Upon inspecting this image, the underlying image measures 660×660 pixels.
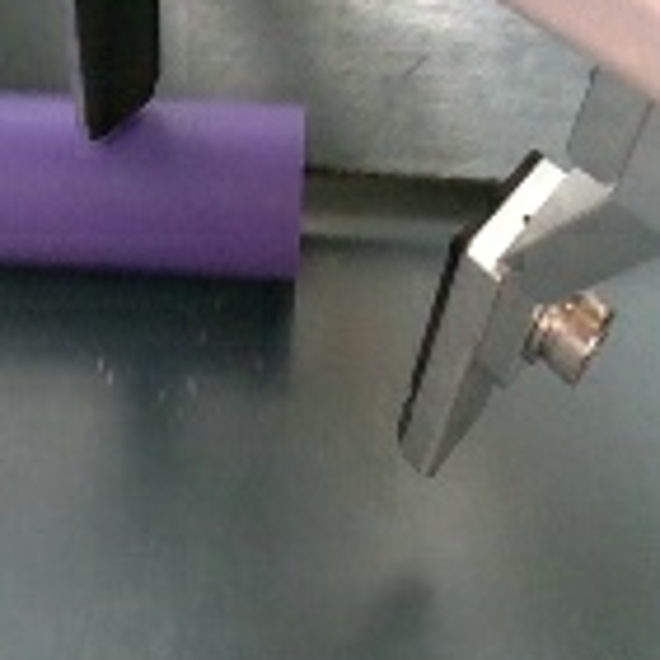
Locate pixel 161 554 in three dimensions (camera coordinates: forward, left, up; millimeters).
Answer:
(143, 34, -34)

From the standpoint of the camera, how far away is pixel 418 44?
206 mm

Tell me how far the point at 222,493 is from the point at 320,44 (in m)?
0.101

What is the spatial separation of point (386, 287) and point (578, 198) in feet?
0.294

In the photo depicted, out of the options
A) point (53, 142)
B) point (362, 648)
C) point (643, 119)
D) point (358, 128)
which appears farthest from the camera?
point (358, 128)

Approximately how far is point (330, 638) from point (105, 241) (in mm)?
87

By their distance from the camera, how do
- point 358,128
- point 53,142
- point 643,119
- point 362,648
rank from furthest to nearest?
point 358,128
point 53,142
point 362,648
point 643,119

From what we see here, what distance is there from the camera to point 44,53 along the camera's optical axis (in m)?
0.200

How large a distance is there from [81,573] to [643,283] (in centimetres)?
15.3

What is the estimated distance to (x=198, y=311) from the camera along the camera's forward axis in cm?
18.3

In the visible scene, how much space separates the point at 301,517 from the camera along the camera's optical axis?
0.499 feet

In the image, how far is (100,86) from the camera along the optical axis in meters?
0.170

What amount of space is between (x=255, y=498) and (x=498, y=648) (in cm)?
5.2

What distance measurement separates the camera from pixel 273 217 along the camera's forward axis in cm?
17.1

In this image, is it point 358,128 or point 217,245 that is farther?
point 358,128

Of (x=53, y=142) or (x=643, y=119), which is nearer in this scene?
(x=643, y=119)

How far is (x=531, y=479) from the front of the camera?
0.539ft

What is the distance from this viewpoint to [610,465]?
0.555 feet

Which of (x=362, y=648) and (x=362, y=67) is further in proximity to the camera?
(x=362, y=67)

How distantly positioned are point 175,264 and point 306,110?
0.052 meters

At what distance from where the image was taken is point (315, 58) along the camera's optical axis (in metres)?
0.205

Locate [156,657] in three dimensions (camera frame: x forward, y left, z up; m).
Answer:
(0.130, 0.032, -0.046)

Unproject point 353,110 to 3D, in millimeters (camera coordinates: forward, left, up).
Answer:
(204, -6, 44)
